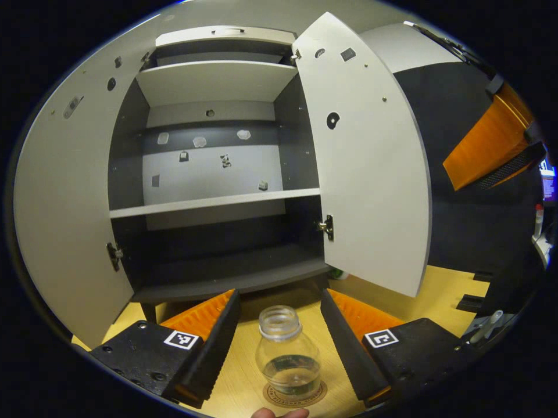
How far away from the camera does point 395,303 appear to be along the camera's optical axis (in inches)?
14.57

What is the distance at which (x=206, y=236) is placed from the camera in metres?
0.573

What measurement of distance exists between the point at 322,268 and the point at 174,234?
464 millimetres

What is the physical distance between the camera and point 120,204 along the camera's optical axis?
0.312 meters

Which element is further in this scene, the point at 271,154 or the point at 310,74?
the point at 271,154

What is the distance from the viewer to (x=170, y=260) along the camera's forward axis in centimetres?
50.4

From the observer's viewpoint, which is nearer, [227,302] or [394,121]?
[227,302]

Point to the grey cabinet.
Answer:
[211,200]

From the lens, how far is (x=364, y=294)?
17.91 inches

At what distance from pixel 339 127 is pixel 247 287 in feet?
1.335

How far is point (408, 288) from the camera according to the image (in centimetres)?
21.0

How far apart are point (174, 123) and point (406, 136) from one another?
2.210ft

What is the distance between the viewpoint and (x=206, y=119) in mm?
562

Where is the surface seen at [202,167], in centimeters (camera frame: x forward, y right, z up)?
(57.0, -25.5, 15.8)

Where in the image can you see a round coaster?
(294, 396)

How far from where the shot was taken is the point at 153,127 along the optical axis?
19.15 inches

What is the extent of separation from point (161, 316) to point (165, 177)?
1.582 ft

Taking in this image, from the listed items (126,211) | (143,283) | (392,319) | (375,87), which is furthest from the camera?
(143,283)

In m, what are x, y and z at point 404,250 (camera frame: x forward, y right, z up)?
(0.225, 0.186, -0.069)
